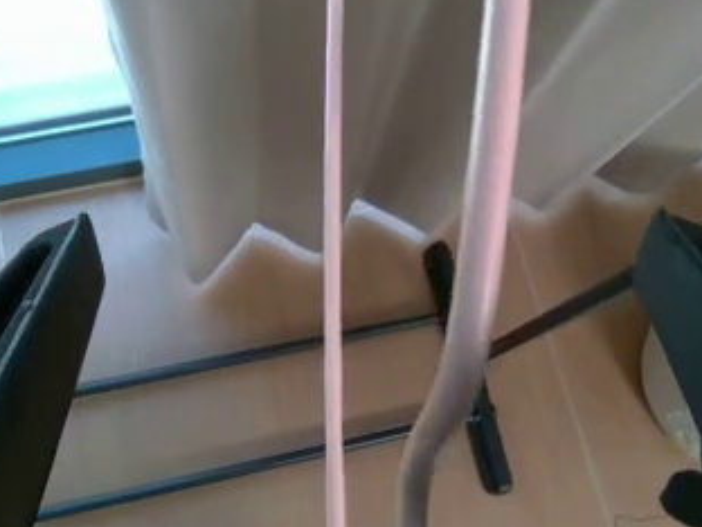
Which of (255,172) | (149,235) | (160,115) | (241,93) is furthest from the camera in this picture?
(149,235)

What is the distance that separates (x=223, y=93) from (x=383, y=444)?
60.8 cm

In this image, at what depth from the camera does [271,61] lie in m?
0.715

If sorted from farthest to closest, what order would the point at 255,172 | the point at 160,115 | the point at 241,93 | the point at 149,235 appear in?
the point at 149,235 > the point at 255,172 > the point at 241,93 > the point at 160,115

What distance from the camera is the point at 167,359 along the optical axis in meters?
1.090

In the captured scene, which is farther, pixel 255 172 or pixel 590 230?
pixel 590 230

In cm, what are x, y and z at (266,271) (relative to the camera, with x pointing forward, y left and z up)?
(115.6, 13.3, -1.2)

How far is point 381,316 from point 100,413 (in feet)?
1.466

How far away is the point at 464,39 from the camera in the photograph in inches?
28.98

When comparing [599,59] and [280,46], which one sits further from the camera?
[599,59]

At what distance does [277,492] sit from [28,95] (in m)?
0.682

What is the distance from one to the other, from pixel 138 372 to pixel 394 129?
51.6cm

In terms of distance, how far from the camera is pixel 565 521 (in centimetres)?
110.1

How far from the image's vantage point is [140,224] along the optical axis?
1.150 m

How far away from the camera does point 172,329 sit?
3.624ft

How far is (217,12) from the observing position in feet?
1.934

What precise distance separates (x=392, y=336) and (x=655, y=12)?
1.921 feet

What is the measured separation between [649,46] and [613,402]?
57.9 cm

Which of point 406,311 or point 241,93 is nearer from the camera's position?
point 241,93

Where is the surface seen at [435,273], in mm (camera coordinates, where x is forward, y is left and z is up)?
(1181, -134, -16)

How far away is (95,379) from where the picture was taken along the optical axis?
3.510 ft

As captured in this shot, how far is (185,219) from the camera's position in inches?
33.98

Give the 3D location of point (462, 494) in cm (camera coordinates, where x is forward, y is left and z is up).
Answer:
(109.3, -16.5, -34.3)
